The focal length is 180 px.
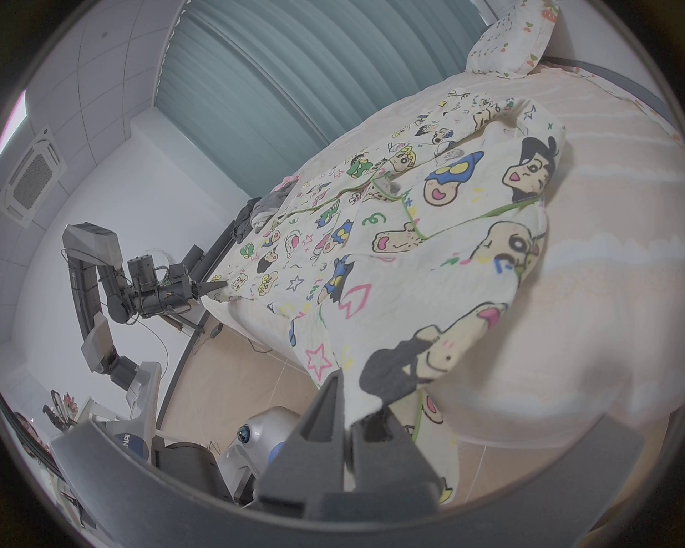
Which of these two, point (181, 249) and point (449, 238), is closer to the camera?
point (449, 238)

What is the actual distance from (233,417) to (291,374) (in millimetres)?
508

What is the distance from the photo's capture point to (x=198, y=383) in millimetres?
1276

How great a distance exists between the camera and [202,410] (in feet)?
3.184

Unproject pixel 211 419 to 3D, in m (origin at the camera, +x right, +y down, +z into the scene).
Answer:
(-0.845, 0.939, 0.846)

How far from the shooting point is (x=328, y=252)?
0.213 metres

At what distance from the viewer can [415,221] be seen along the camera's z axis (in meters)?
0.149

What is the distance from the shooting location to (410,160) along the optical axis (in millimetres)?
216

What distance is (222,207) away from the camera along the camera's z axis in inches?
90.84

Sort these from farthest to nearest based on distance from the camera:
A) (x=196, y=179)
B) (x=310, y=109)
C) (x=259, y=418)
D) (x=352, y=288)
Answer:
(x=196, y=179) → (x=310, y=109) → (x=259, y=418) → (x=352, y=288)

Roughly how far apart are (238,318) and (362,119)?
5.813 feet

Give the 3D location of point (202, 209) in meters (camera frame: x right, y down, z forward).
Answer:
(-1.952, -0.907, 2.132)

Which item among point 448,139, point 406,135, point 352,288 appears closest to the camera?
point 352,288

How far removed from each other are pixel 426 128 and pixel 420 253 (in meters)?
0.307

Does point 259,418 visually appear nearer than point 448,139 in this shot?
No

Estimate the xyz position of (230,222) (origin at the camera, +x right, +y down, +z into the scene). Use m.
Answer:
(-1.642, -0.762, 2.411)

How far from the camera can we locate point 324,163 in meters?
0.725

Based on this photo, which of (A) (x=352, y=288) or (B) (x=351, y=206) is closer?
(A) (x=352, y=288)

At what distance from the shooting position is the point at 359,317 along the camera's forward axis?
0.111 meters

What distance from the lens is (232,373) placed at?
1020mm

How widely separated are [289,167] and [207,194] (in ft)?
4.313

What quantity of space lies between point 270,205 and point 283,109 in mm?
1479

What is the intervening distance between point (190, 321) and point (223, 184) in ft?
6.555
